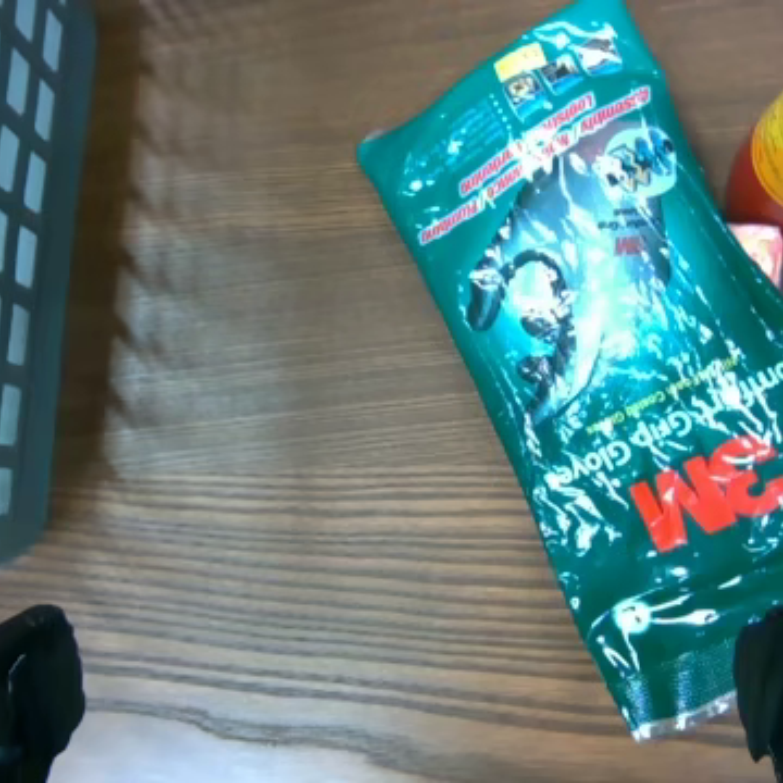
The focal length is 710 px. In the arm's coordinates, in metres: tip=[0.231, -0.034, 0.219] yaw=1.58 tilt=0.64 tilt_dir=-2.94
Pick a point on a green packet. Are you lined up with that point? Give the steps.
Green packet: at (729, 501)
Going straight down, the gripper lands at: (488, 554)
Gap right in the image ≈ 0.094 m
Gap up in the image ≈ 0.024 m
Image right, in the arm's axes = (cos(yaw), sin(yaw)) = (cos(1.58), sin(1.58)) = (-0.009, 1.000)
Image up, in the arm's axes = (-sin(yaw), cos(yaw)) = (-1.000, -0.009)
Move = gap right × image right + gap up × image up = 0.094 × (-0.009, 1.000) + 0.024 × (-1.000, -0.009) = (-0.025, 0.094) m
Goal = tip + move = (0.231, -0.034) + (-0.025, 0.094) = (0.206, 0.060) m
Distance to move = √((-0.025)² + 0.094²) = 0.097 m
Lined up (within 0.02 m)? 0.097 ≥ 0.02, so no
